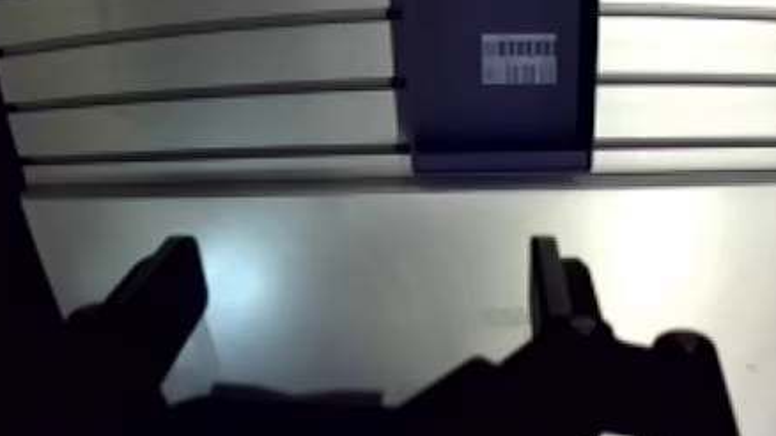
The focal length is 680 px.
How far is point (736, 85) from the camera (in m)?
0.475
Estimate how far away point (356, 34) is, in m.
0.458
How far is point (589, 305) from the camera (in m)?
0.140
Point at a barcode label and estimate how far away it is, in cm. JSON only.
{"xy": [518, 52], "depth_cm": 45.7}
